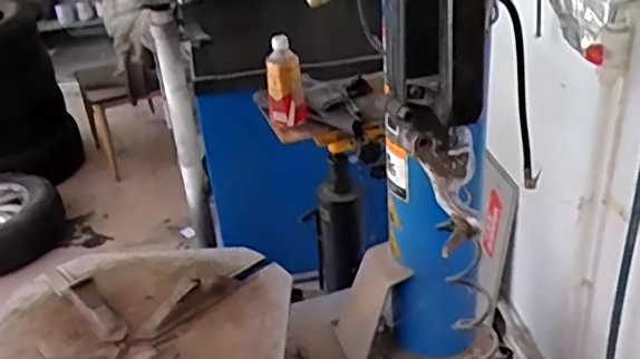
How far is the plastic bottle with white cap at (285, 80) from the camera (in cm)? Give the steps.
Edges: (281, 33), (289, 127)
Actual size ≈ 18.8 cm
Size in pixels = √((289 − 281)² + (127 − 33)²) = 94 px
Focal length ≈ 670 px
Distance from the camera = focal length × actual size ÷ size in pixels = 670 × 18.8 ÷ 94 = 134.0 cm
